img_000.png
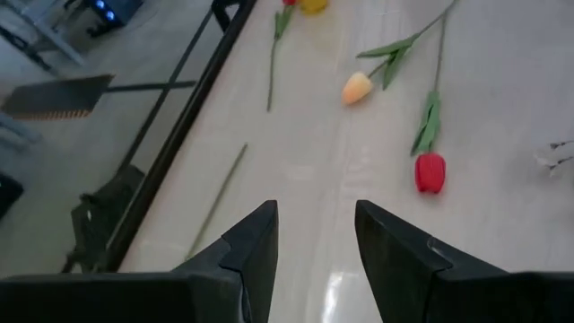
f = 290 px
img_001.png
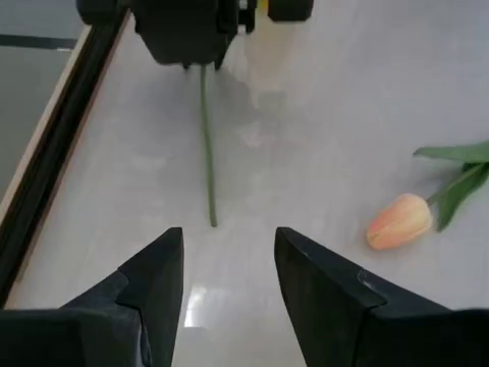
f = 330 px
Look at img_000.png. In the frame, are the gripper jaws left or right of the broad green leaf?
left
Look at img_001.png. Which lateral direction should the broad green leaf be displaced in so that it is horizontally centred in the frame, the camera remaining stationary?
left
